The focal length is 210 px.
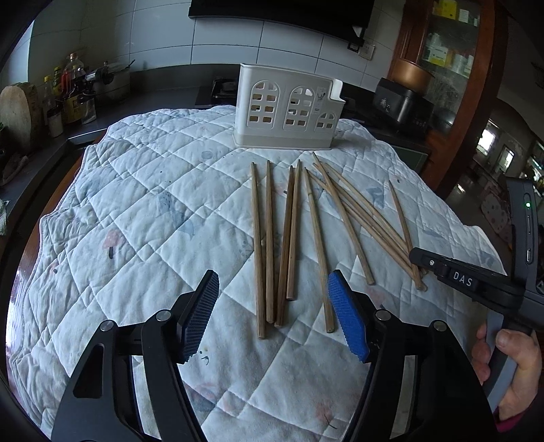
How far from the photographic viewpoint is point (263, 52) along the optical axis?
2.624 ft

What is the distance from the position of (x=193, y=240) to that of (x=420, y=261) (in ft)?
0.779

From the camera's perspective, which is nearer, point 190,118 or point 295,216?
point 295,216

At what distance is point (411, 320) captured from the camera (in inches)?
6.35

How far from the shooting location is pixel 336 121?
1.177 ft

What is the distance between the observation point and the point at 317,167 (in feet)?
1.083

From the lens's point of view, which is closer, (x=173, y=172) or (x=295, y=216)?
(x=295, y=216)

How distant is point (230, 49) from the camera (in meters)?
0.748

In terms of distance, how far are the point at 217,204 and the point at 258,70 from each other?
8.16 inches

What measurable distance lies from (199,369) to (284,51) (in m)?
1.197

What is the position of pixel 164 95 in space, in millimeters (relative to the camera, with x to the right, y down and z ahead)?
(-463, -526, 678)

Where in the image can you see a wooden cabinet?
(452, 64)

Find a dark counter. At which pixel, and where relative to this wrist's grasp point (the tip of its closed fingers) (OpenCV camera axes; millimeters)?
(142, 99), offset (-541, -533, 500)

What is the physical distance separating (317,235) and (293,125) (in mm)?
215

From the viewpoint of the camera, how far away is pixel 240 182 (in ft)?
0.891

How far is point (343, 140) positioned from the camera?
45.1cm

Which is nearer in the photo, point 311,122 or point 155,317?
point 155,317

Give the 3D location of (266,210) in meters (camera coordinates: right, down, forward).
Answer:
(-0.009, -0.010, 0.235)

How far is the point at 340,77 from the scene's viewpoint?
3.199 ft
